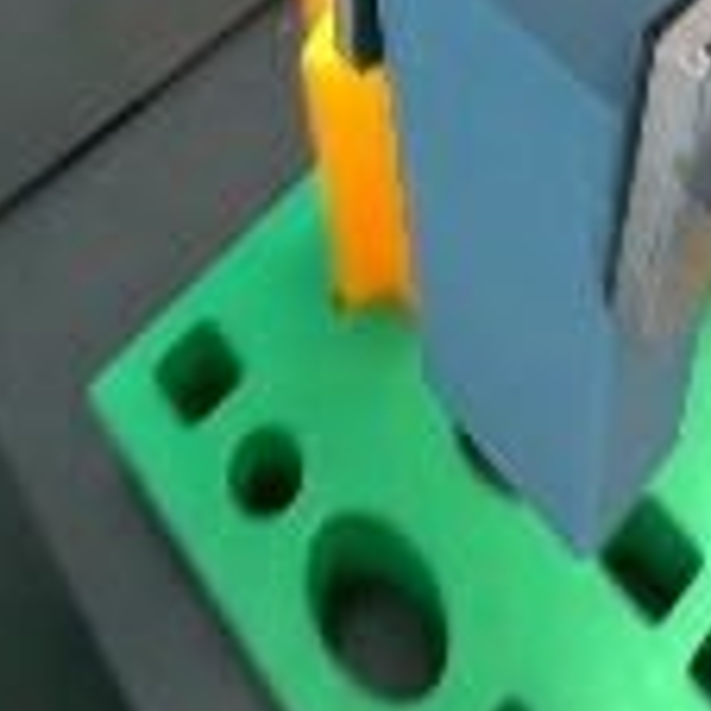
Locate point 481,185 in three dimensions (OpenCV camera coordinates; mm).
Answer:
(20, -20, 157)

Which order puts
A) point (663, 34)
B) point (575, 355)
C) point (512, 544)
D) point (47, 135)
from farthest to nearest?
point (47, 135)
point (512, 544)
point (575, 355)
point (663, 34)

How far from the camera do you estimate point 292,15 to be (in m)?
0.486

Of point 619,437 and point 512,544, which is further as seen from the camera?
point 512,544

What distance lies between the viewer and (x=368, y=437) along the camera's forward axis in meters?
0.342

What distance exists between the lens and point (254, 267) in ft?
1.222

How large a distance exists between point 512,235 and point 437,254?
31 millimetres

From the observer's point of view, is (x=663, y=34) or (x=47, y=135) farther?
(x=47, y=135)

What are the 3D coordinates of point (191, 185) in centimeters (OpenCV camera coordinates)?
(-7.3, -5.8, 45.3)

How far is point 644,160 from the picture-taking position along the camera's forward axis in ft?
0.390

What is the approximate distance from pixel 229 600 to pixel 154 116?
0.687 ft

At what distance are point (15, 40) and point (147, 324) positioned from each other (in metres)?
0.111

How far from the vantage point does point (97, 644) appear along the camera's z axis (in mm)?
376

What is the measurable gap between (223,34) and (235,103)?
0.108ft

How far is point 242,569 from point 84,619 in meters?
0.085

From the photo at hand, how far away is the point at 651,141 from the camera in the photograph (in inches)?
4.58

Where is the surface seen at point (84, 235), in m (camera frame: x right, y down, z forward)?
(-0.118, -0.040, 0.448)

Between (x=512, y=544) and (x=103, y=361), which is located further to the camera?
(x=103, y=361)

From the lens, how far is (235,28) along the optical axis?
19.08 inches

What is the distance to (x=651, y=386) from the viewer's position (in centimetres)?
17.4

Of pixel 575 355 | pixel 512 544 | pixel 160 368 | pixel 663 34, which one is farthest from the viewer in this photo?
pixel 160 368

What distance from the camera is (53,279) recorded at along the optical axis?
0.441 m

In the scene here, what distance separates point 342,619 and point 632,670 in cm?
11.3
